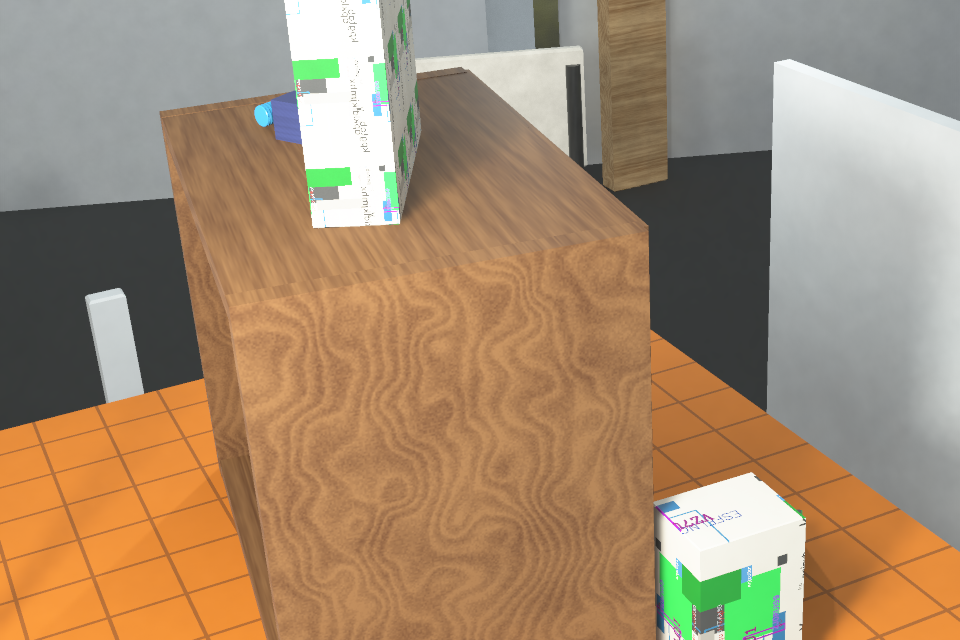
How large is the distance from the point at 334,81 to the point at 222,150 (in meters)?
0.208

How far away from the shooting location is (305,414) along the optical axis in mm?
803

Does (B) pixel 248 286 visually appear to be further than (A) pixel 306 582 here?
No

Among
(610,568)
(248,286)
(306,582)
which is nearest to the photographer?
(248,286)

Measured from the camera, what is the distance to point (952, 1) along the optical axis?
14.525 ft

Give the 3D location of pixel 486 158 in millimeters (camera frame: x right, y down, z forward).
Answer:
(4, -106, 951)

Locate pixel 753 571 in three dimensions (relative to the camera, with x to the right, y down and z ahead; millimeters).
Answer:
(169, 155, 898)

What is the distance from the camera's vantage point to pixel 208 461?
1.241 metres

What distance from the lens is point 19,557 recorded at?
1128mm

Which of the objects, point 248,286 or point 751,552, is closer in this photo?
point 248,286

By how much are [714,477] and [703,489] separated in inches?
9.29

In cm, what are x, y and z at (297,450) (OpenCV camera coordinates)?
(-10.2, 7.3, 81.0)

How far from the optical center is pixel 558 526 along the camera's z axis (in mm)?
884

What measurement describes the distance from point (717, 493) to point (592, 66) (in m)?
3.645

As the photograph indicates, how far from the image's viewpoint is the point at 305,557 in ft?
2.755

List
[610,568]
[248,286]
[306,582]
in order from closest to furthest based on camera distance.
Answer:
[248,286] → [306,582] → [610,568]

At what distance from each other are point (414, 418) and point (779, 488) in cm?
42.8

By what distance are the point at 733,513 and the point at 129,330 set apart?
1528 mm

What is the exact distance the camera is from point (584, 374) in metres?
0.845

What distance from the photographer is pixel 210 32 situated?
14.291 ft

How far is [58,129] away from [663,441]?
3614 millimetres

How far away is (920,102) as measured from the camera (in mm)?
4560
